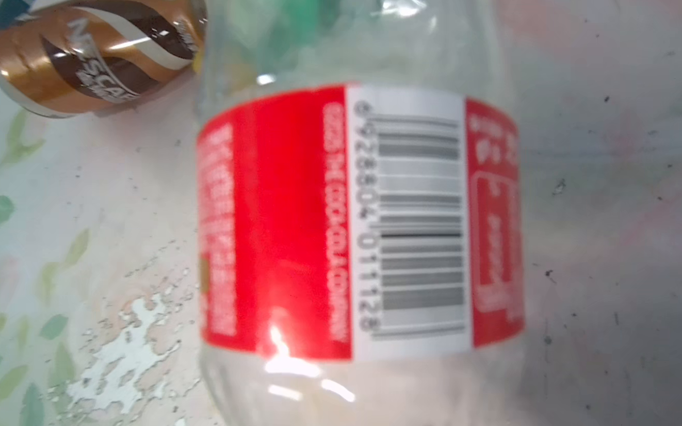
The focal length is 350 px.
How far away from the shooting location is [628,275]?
131mm

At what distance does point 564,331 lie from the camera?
5.25 inches

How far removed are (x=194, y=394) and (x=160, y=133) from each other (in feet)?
0.557

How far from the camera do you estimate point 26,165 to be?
12.61 inches

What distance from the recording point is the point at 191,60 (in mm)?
254

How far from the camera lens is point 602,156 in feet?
0.486

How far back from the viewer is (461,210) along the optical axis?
6.9cm

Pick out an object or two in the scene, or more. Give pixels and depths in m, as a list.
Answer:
- red-labelled bottle [359, 216]: 0.065 m

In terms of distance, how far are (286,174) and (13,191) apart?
1.186 ft

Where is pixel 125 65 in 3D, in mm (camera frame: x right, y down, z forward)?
(-135, -85, 243)

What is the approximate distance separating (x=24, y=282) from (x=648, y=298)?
392mm

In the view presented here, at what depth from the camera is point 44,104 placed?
0.258m

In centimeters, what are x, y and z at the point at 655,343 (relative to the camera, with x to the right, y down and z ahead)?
(12.0, 4.6, 12.1)

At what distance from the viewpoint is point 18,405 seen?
245 millimetres

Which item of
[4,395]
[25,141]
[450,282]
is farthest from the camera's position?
[25,141]

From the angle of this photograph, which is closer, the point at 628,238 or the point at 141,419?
the point at 628,238

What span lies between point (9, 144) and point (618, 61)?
1.496 feet

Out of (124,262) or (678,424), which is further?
(124,262)
